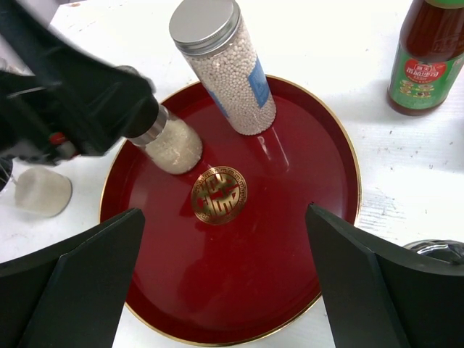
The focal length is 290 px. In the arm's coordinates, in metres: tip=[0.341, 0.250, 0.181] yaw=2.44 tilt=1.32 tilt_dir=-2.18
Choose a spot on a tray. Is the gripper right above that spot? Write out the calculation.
Tray: pixel (225, 275)
Going straight down, the gripper lands at: (283, 256)
Gap right in the image ~ -0.062 m
Gap up in the image ~ -0.015 m
Image right, in the arm's axes = (cos(yaw), sin(yaw)) = (cos(2.44), sin(2.44)) = (-0.764, 0.645)
Image up, in the arm's axes = (-sin(yaw), cos(yaw)) = (-0.645, -0.764)
Move = gap right * image right + gap up * image up = -0.062 * (-0.764, 0.645) + (-0.015) * (-0.645, -0.764) = (0.057, -0.029) m
Target = tip + move = (0.341, 0.250) + (0.057, -0.029) = (0.398, 0.221) m
Length of the move = sqrt(0.057**2 + (-0.029)**2) = 0.064 m
Lined up (within 0.02 m)? 0.064 >= 0.02, so no
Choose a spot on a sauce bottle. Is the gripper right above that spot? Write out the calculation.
Sauce bottle: pixel (429, 61)
Going straight down, the gripper lands at: (283, 256)
Gap right in the image ~ 0.143 m
Gap up in the image ~ 0.125 m
Image right, in the arm's axes = (cos(yaw), sin(yaw)) = (cos(2.44), sin(2.44)) = (-0.764, 0.645)
Image up, in the arm's axes = (-sin(yaw), cos(yaw)) = (-0.645, -0.764)
Move = gap right * image right + gap up * image up = 0.143 * (-0.764, 0.645) + 0.125 * (-0.645, -0.764) = (-0.190, -0.003) m
Target = tip + move = (0.341, 0.250) + (-0.190, -0.003) = (0.151, 0.247) m
Length of the move = sqrt((-0.190)**2 + (-0.003)**2) = 0.190 m
Lined up (within 0.02 m)? 0.190 >= 0.02, so no
